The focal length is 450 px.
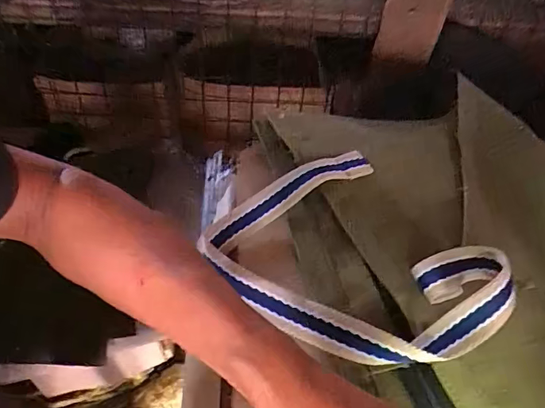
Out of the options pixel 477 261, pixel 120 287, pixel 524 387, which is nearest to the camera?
pixel 120 287

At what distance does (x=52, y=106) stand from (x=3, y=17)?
0.215 m

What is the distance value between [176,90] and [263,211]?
0.725 meters

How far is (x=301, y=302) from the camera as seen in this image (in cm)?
34.7

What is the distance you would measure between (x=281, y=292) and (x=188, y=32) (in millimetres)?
827

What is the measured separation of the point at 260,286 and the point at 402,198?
0.525 feet

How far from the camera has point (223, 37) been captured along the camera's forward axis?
39.22 inches

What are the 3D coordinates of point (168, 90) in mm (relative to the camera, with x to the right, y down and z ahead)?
(-247, -272, 1050)

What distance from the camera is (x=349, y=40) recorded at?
0.991 metres

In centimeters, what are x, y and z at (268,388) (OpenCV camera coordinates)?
(-0.2, 9.4, 22.9)

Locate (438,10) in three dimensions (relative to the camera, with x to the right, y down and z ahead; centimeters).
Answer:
(28.5, -33.3, 76.5)

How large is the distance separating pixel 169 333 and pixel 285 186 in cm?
18.3

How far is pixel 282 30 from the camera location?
950 millimetres

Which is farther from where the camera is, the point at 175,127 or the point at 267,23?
the point at 175,127

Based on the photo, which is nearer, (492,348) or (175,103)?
(492,348)

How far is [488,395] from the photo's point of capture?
0.322m

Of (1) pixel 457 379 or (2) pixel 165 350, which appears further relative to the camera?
(2) pixel 165 350

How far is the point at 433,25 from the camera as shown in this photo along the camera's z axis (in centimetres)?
78.9

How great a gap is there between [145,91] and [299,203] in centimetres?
75.8

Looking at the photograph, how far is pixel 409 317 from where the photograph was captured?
1.147ft

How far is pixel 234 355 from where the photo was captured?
240 mm

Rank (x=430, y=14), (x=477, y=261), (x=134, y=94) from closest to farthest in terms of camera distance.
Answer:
(x=477, y=261)
(x=430, y=14)
(x=134, y=94)

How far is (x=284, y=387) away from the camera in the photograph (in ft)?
0.751
